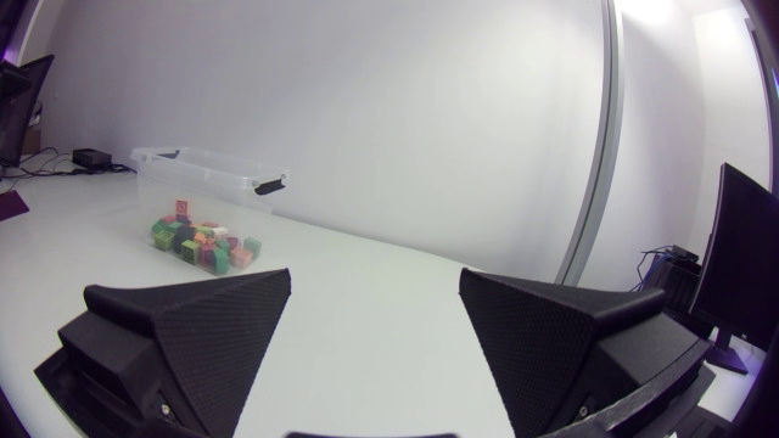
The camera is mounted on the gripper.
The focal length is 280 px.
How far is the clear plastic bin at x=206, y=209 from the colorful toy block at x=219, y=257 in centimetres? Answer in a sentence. The colorful toy block at x=219, y=257 lies at a distance from the clear plastic bin at x=206, y=209 of about 8.0 cm.
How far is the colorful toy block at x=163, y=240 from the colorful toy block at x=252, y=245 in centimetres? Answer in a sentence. In the real scene, the colorful toy block at x=163, y=240 and the colorful toy block at x=252, y=245 are separated by 17.8 cm, point to point.
